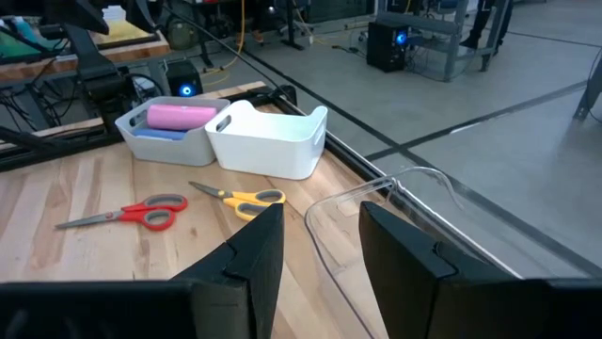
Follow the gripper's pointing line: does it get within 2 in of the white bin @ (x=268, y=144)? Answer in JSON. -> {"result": false}
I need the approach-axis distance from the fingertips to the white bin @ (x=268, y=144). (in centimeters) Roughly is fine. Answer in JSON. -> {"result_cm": 38}
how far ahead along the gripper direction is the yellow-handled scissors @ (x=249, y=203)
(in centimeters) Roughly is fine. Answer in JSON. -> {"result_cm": 32}
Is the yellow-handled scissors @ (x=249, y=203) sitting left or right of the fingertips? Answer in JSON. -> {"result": "left"}
